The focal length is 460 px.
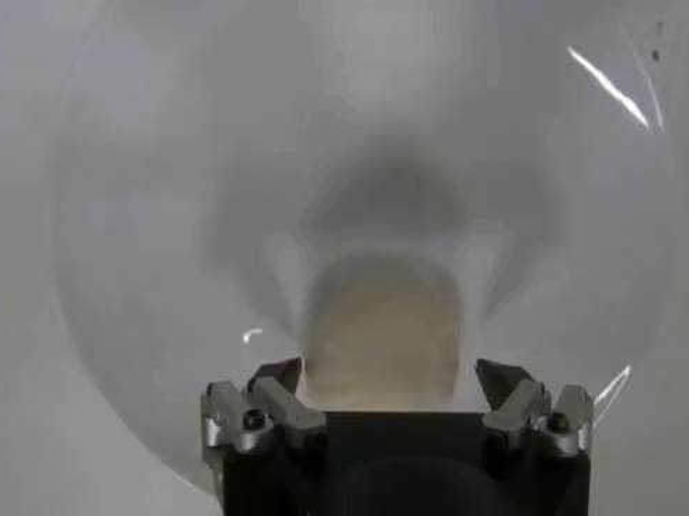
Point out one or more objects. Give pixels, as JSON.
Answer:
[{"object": "baozi", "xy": [382, 330]}]

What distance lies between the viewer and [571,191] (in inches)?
9.96

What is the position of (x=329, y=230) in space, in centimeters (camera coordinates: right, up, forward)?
(-0.8, 1.4, 24.6)

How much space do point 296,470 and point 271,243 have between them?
13.1 cm

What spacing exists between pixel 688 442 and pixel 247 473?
280mm

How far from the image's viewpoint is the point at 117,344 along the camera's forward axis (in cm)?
24.4

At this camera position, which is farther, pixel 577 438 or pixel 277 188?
pixel 277 188

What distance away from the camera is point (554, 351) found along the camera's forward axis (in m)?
0.260

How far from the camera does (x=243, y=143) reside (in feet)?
0.785

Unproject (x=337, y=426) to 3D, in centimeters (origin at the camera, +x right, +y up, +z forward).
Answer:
(-0.2, -5.8, 15.8)

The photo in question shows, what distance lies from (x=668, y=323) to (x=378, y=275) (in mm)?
177

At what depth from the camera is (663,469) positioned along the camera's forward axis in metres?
0.270

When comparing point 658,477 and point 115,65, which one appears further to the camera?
point 658,477

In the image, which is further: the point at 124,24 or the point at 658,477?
the point at 658,477

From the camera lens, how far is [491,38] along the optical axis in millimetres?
240

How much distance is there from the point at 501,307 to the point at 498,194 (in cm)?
6.4

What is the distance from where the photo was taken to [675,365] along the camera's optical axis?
0.870 feet

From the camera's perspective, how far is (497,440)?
14.6 cm
